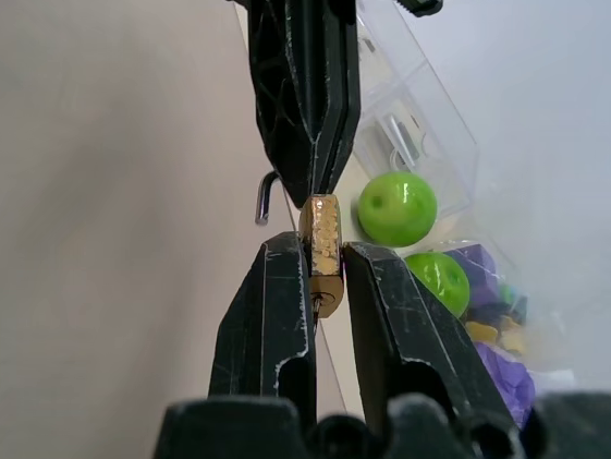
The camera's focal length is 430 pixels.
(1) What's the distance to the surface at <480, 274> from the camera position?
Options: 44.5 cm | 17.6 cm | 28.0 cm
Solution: 44.5 cm
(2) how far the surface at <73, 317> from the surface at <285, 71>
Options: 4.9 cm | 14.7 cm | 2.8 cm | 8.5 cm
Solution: 14.7 cm
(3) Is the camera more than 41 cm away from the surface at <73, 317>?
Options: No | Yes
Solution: No
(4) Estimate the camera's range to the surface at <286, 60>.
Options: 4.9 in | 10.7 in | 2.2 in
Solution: 4.9 in
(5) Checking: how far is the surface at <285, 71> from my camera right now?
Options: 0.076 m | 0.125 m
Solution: 0.125 m
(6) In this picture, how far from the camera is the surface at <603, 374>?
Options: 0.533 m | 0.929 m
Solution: 0.533 m
